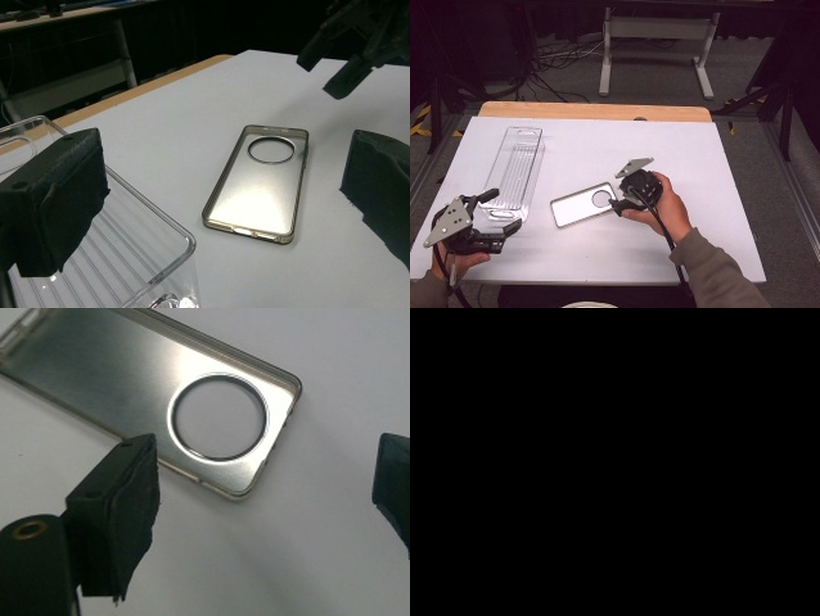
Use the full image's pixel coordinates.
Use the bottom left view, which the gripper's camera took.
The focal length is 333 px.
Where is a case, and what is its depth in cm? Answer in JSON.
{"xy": [104, 365], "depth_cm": 19.6}
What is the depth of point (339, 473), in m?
0.184
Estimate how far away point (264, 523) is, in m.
0.171
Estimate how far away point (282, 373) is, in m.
0.203
